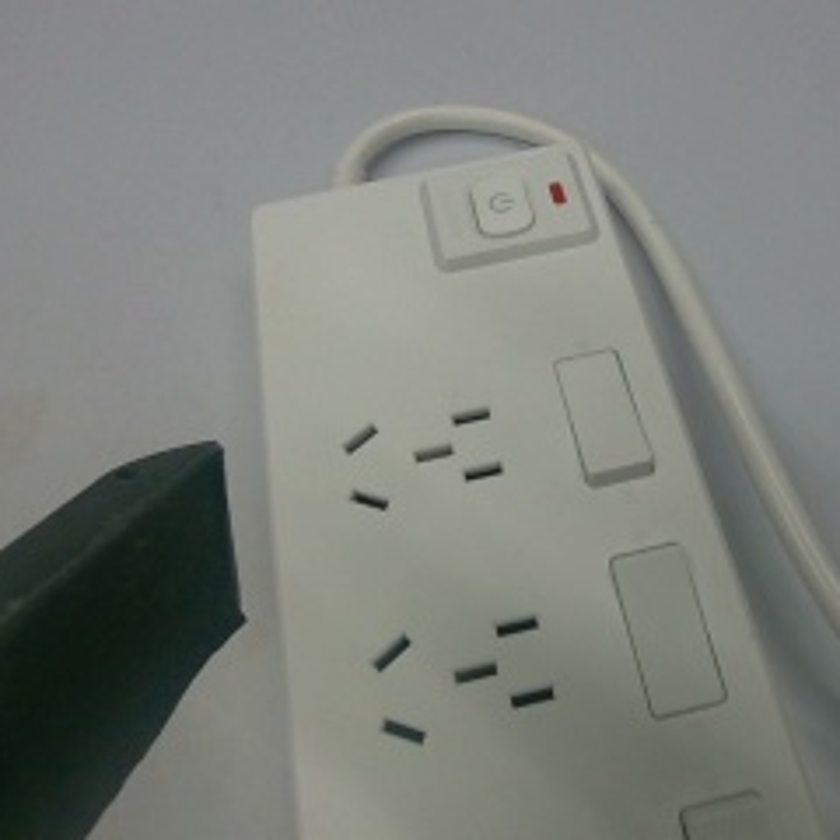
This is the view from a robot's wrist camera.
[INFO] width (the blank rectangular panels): 14 mm.
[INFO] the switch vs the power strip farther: The switch.
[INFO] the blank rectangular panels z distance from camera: 157 mm.
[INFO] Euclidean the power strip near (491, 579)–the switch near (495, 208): 87 mm.
